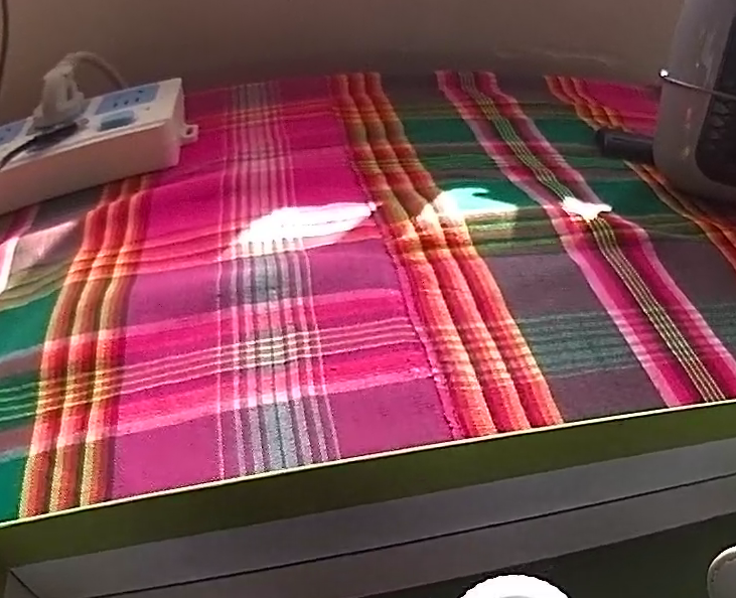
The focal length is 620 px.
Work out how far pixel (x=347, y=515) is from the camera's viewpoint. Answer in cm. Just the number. 12
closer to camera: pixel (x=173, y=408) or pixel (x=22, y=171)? pixel (x=173, y=408)
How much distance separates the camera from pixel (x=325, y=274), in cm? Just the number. 22
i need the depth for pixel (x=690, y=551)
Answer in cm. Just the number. 13
